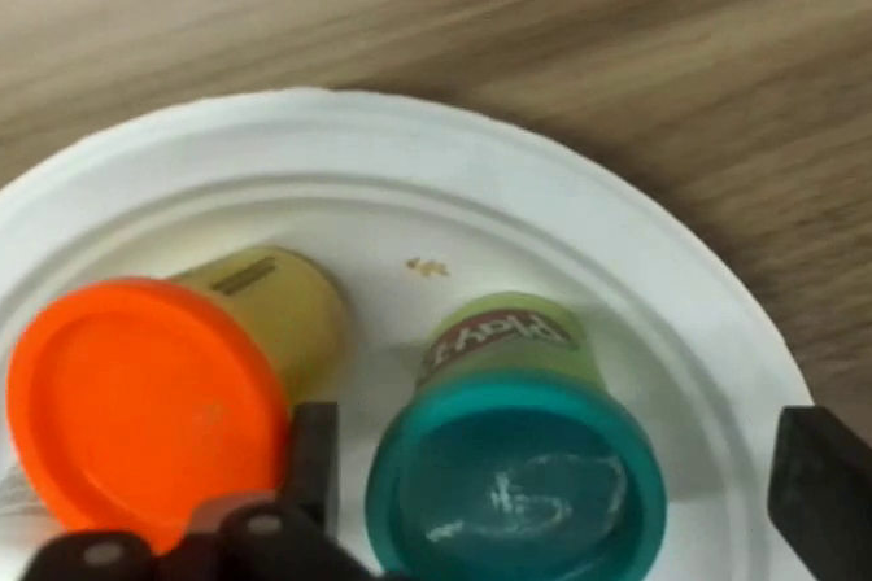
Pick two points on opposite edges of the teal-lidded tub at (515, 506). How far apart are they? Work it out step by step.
Actual size ~ 4.8 cm
Edge pixels: (405, 406), (660, 542)
Size in the image = sqrt((660 - 405)**2 + (542 - 406)**2) = 289 px
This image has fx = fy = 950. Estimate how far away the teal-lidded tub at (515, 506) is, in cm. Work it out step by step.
Depth = focal length * actual size / size in the image = 950 * 4.8 / 289 = 15.8 cm
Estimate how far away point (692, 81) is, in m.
0.18
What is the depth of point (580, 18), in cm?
18.1
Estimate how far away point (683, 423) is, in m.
0.20
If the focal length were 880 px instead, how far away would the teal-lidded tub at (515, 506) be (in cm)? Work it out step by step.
Depth = focal length * actual size / size in the image = 880 * 4.8 / 289 = 14.6 cm
